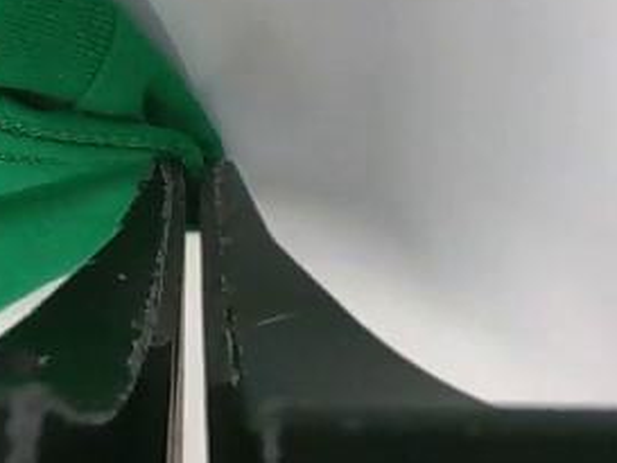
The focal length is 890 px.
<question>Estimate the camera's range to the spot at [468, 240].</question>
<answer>16.5 centimeters</answer>
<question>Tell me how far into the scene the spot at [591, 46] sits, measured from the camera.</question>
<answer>14.6 centimeters</answer>
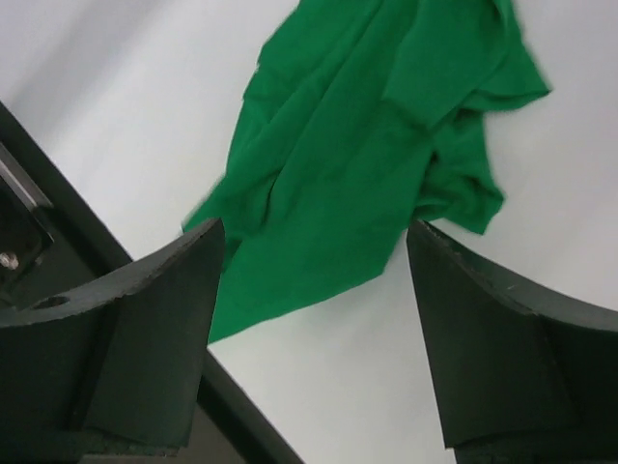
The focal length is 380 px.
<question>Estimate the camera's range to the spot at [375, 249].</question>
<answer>28.5 centimeters</answer>
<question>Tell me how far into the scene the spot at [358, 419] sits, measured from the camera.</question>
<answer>27.9 centimeters</answer>
